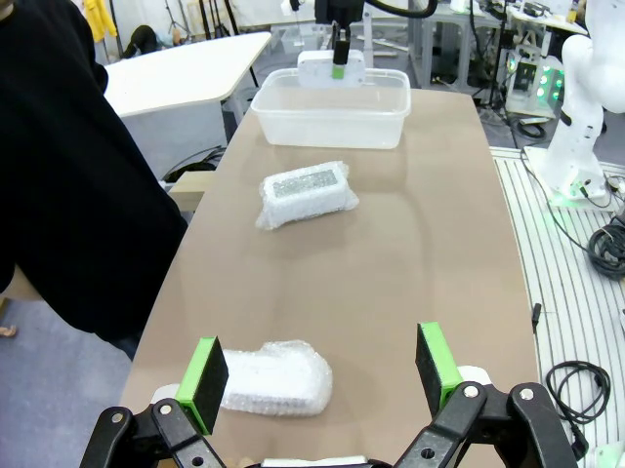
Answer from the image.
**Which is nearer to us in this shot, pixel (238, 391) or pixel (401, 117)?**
pixel (238, 391)

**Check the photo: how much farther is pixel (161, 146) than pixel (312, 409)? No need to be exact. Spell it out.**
two thousand sixty millimetres

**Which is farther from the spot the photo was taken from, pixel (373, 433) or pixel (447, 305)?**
pixel (447, 305)

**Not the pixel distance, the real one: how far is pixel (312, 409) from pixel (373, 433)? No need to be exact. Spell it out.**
ninety-two millimetres

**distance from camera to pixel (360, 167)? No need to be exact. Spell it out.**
seven hundred two millimetres

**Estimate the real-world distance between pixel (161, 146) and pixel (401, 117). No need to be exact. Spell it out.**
two thousand two hundred seventy-nine millimetres

